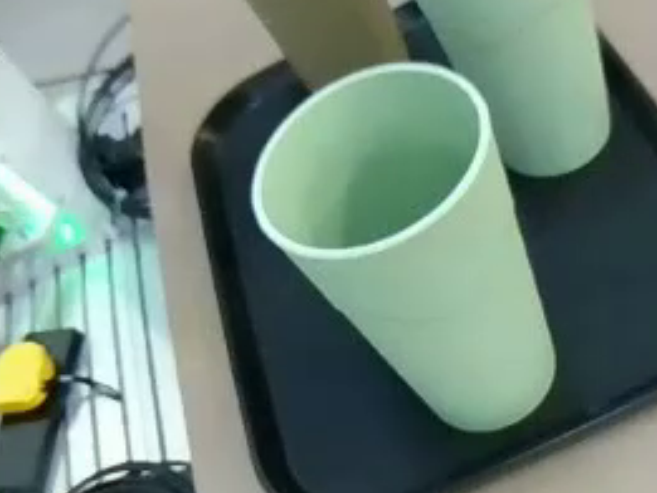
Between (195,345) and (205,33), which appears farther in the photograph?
(205,33)

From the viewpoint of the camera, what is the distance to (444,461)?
398mm

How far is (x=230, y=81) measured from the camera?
654 millimetres

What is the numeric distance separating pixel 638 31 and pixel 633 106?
69 millimetres

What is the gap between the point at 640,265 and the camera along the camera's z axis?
1.362 feet

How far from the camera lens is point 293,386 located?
0.467 meters

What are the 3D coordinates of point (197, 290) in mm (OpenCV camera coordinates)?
(-80, 26, 554)

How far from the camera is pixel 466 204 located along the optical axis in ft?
0.955

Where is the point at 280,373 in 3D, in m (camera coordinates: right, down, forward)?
(-0.026, 0.066, 0.476)

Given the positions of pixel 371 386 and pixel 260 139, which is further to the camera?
pixel 260 139

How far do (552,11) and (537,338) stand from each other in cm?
14.5

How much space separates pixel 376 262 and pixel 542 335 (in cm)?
11.6

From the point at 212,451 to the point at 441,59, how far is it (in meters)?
0.270

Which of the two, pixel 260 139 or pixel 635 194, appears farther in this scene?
pixel 260 139

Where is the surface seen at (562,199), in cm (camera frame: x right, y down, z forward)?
(12.0, -2.5, 46.1)

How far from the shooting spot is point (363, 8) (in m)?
0.489

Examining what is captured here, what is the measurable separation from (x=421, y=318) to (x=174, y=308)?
264mm

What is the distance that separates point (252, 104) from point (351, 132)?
0.282 meters

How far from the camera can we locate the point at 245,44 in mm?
678

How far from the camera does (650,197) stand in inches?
17.17

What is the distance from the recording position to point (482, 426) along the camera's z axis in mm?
393
